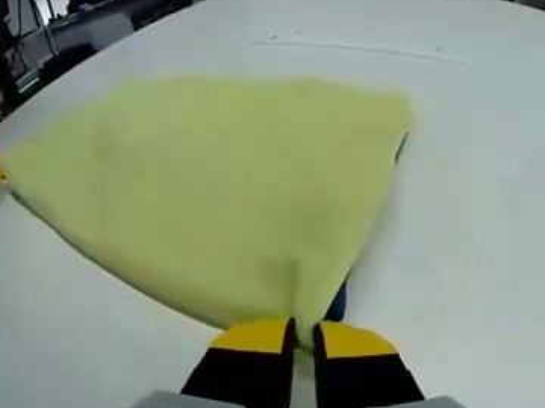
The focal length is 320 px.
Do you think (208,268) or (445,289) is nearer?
(445,289)

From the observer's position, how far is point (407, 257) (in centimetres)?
14.9

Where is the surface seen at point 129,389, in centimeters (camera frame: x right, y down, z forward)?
(-6.9, 8.9, 12.2)

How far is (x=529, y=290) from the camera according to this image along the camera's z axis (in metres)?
0.118

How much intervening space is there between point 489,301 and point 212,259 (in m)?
0.139

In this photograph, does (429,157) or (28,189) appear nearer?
(429,157)

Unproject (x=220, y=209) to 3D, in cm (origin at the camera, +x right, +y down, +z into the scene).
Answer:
(-3.0, 0.3, 18.3)

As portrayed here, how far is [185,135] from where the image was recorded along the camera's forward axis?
0.816 ft

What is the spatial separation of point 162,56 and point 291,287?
0.459 m

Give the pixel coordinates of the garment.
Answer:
(211, 189)

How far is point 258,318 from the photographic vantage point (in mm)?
133

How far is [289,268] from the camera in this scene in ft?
0.478

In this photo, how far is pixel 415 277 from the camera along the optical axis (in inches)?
5.54

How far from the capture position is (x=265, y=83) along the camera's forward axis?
0.942ft

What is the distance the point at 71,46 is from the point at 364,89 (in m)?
2.734

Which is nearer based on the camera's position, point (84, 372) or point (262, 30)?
point (84, 372)

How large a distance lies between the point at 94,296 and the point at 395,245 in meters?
0.171

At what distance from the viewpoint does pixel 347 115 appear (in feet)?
0.746
